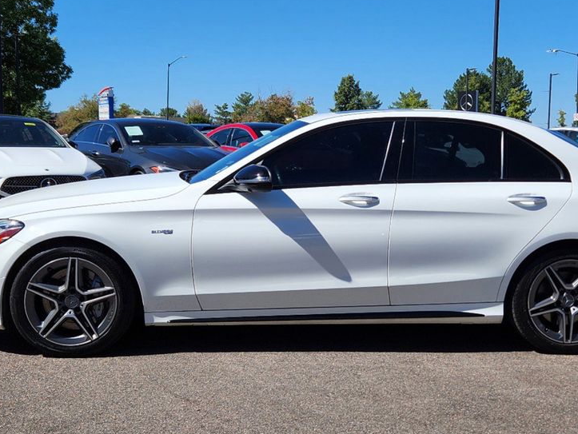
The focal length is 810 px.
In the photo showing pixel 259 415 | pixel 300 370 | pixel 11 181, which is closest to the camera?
pixel 259 415

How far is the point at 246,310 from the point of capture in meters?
4.96

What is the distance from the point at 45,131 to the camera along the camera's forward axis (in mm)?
12100

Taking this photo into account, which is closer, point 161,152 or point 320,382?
point 320,382

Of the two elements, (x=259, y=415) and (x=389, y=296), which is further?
(x=389, y=296)

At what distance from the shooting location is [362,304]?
4.92m

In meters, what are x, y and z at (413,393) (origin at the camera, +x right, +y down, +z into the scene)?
(0.66, 0.94, 4.27)

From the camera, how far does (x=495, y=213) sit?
4889mm

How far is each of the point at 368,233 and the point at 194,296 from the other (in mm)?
1119

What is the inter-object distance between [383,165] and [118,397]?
2091 millimetres

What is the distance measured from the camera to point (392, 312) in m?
4.93

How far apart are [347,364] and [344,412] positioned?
0.81m

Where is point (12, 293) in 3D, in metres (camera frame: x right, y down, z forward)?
(-1.65, 0.46, 4.93)

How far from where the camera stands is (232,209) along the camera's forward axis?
194 inches

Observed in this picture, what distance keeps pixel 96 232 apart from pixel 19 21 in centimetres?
4256

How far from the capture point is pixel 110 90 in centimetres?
3297

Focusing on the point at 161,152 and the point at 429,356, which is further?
the point at 161,152

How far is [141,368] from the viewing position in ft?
15.7

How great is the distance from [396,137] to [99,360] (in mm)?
2293

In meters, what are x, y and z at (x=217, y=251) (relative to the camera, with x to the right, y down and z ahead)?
(-0.43, 0.21, 4.89)

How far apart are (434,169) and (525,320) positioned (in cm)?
109

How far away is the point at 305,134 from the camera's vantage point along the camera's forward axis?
16.7 ft

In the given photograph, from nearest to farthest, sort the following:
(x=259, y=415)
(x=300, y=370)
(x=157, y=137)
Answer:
(x=259, y=415)
(x=300, y=370)
(x=157, y=137)
